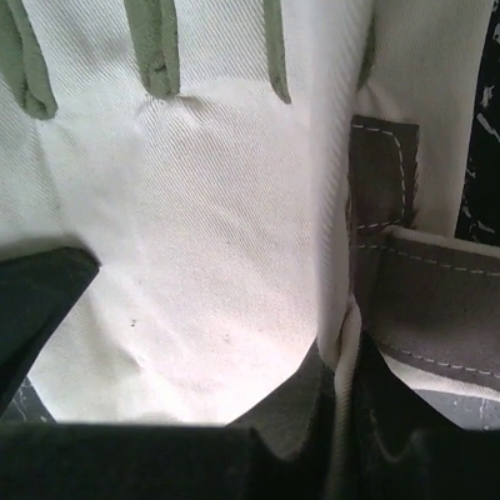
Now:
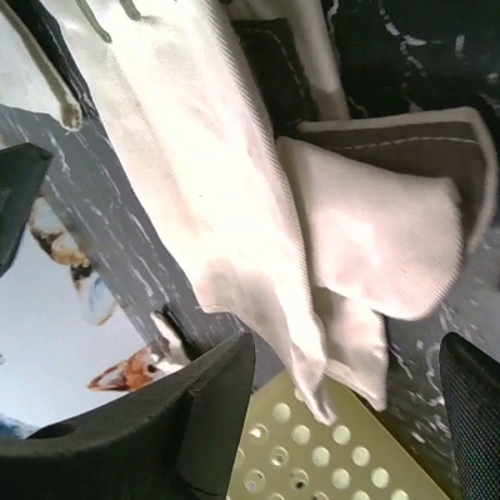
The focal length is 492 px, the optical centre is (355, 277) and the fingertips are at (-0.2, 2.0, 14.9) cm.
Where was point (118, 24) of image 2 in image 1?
[100, 96]
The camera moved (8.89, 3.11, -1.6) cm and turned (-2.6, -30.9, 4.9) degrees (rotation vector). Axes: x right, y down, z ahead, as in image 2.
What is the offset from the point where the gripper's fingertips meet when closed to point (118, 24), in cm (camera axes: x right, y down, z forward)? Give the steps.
Same point in image 1: (100, 96)
Lens distortion: small
With the camera's turn undone = (100, 96) rotated by (2.6, 30.9, -4.9) degrees = (370, 103)
Parallax in x = 370 − 118 = 252 px
Pixels from centre = 370 − 355 = 15 px
Depth = (focal length × move right − pixels from centre × move ahead) ÷ parallax = (492 × 8.89 − 15 × (-1.6)) ÷ 252 = (4373.88 − (-24)) ÷ 252 = 4397.88 ÷ 252 = 17.5 cm
Right of the camera ≈ -8.5 cm
Down from the camera ≈ -9.2 cm
Offset = (right, down, depth) − fingertips = (-8.5, -9.2, 17.5) − (-0.2, 2.0, 14.9) = (-8.3, -11.2, 2.6) cm
Between the fingers? no
